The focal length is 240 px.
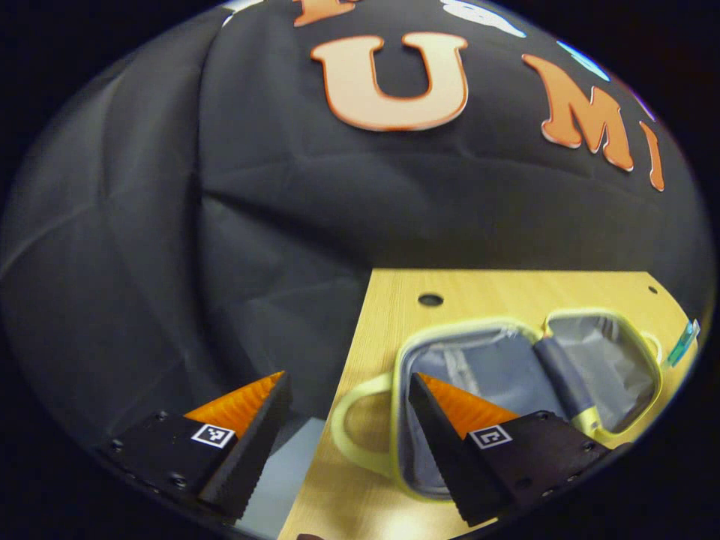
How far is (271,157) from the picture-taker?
464 mm

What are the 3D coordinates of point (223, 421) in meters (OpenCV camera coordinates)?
(-0.060, 0.075, 0.072)

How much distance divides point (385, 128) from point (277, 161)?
250 millimetres

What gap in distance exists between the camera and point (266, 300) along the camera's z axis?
601 mm

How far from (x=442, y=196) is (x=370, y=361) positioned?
1.327ft

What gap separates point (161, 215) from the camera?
38.6 centimetres

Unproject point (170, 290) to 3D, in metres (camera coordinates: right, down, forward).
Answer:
(-0.439, 0.052, 0.429)

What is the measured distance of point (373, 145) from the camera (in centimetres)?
43.6

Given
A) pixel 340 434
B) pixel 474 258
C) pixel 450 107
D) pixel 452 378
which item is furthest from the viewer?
pixel 474 258

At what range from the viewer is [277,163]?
1.551ft

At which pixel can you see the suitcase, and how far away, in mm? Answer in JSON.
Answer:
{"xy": [526, 375], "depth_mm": 231}

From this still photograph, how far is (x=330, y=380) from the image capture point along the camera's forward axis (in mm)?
682

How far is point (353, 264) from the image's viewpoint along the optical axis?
0.630 meters

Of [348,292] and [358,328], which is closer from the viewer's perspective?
[358,328]

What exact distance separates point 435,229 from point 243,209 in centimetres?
47.0

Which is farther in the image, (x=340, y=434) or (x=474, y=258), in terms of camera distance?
(x=474, y=258)

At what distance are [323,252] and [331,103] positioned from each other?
0.411 metres

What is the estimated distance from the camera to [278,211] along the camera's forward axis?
536 millimetres
